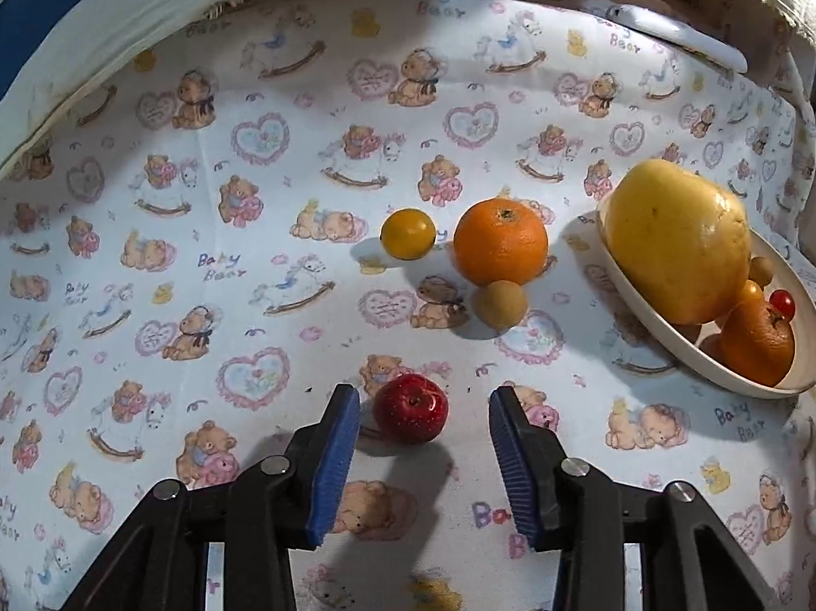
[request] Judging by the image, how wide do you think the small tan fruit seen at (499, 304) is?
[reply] 0.025 metres
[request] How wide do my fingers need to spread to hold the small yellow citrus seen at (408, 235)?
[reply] 0.030 metres
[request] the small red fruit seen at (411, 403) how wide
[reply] 0.027 metres
